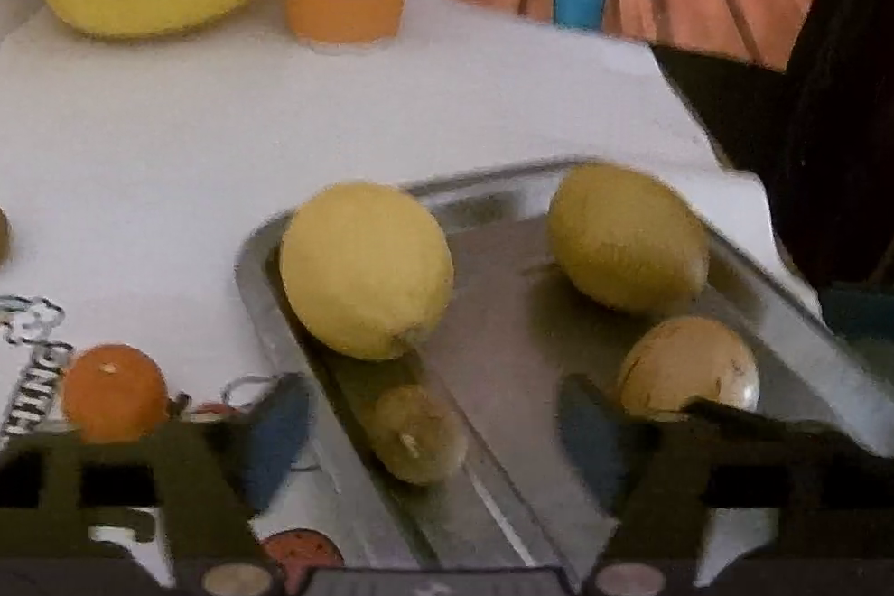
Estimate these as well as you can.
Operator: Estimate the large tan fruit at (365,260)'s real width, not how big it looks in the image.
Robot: 5.3 cm
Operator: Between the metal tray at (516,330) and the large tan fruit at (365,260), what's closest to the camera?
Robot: the large tan fruit
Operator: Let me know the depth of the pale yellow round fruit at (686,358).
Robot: 19.5 cm
